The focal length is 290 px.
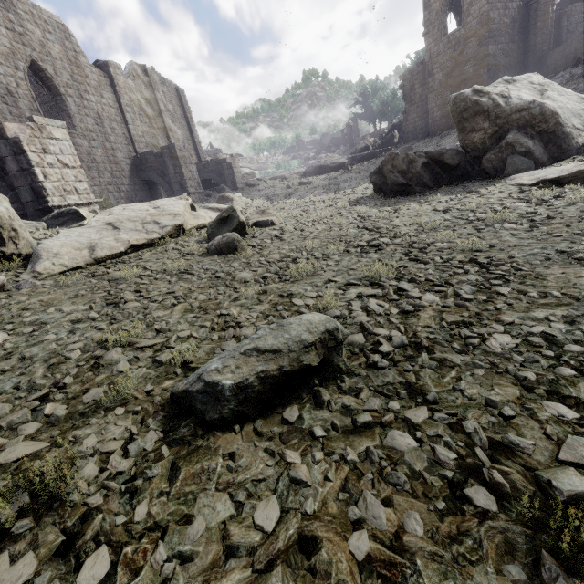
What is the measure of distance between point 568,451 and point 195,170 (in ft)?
75.6

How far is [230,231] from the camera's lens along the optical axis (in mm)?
7699

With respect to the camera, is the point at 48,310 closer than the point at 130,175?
Yes

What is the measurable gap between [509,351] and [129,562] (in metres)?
2.58

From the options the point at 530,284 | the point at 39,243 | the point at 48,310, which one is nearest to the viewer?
the point at 530,284

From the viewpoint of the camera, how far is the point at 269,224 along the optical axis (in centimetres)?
944

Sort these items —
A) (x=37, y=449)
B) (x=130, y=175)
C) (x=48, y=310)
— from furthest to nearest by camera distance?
(x=130, y=175) > (x=48, y=310) > (x=37, y=449)

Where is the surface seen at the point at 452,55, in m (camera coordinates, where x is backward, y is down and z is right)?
(-24.06, -19.51, 13.20)

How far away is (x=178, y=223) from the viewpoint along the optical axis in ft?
27.4

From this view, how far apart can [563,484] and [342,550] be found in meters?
0.97

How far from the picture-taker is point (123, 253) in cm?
674

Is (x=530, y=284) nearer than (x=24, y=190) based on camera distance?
Yes

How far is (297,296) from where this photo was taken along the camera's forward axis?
3826 millimetres

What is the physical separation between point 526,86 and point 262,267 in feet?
46.3

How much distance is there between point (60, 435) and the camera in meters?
1.95

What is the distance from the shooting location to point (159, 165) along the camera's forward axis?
19266mm

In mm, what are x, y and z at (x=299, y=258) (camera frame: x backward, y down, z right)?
(-5516, -629, 147)

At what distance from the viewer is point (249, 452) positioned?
5.47 ft

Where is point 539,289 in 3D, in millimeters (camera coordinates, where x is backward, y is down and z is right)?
(-3010, -24, 2554)

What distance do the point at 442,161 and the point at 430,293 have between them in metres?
10.9

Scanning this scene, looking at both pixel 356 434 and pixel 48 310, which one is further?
pixel 48 310

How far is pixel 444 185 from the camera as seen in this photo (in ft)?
38.4

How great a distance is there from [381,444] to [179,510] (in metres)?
1.08
